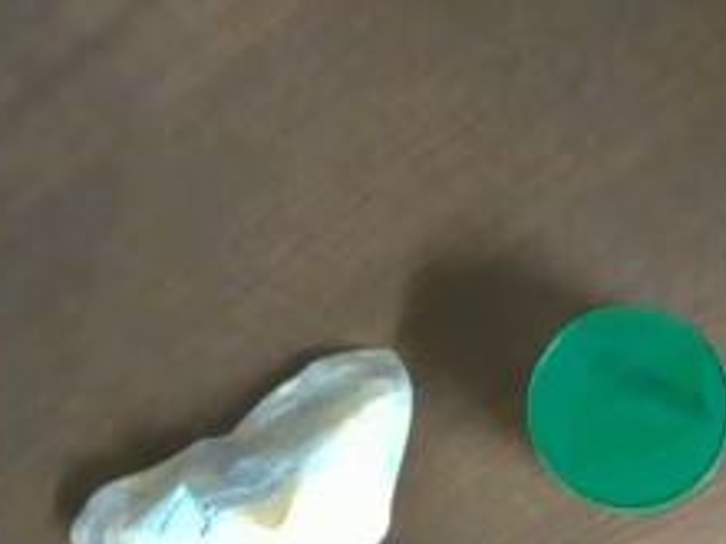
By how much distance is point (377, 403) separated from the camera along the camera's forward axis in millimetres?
411

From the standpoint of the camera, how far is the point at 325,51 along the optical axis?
47.8 centimetres

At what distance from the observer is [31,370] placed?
1.594ft

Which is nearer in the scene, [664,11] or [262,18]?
[664,11]

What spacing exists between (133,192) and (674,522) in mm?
267

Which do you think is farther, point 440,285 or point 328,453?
point 440,285

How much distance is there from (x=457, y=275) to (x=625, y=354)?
12.0 cm

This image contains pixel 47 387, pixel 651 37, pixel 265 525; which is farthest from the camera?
pixel 47 387

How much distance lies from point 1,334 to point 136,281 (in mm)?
63

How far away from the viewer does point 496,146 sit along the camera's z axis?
44.8 cm

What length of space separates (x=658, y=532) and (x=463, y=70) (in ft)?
0.68

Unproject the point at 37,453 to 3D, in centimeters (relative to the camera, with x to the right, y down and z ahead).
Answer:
(-13.2, 7.7, 47.8)

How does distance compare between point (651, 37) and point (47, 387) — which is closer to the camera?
point (651, 37)

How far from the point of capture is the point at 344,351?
1.474 feet

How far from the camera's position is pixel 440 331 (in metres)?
0.44

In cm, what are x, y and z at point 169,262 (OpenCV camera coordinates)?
(-7.8, -0.3, 47.8)

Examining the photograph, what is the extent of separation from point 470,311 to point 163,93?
0.17 m

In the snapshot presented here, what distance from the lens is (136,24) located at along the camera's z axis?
504mm

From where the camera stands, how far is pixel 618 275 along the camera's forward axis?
0.42m

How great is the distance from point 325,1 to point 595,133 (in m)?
0.13

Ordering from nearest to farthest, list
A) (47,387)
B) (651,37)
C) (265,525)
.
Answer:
(265,525) < (651,37) < (47,387)

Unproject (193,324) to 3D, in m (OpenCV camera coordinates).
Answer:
(-0.068, 0.023, 0.470)

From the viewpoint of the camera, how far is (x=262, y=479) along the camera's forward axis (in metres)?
0.38
